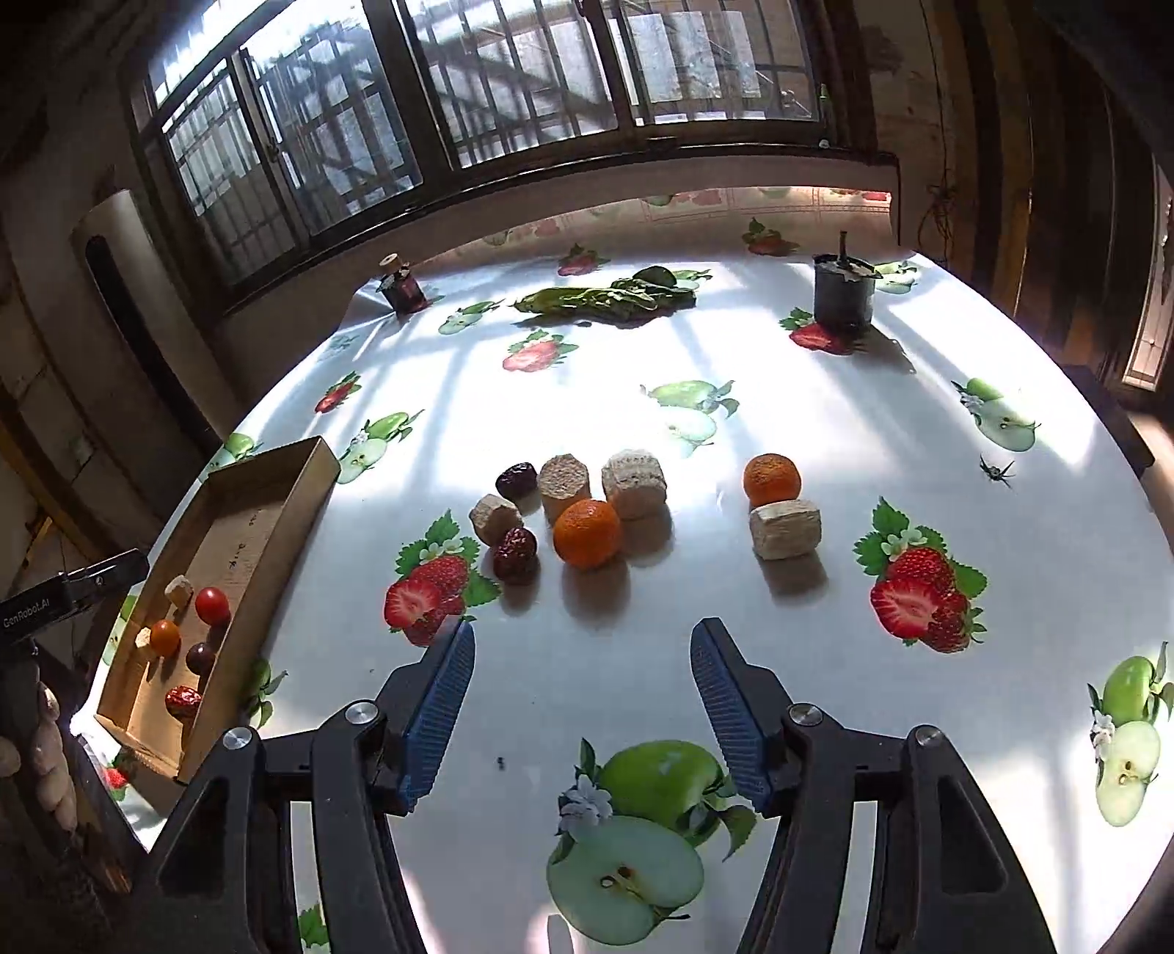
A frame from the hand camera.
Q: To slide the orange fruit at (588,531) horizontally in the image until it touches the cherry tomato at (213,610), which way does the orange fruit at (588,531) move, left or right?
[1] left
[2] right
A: [1]
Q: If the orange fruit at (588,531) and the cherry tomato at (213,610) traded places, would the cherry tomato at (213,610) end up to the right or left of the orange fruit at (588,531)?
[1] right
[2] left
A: [1]
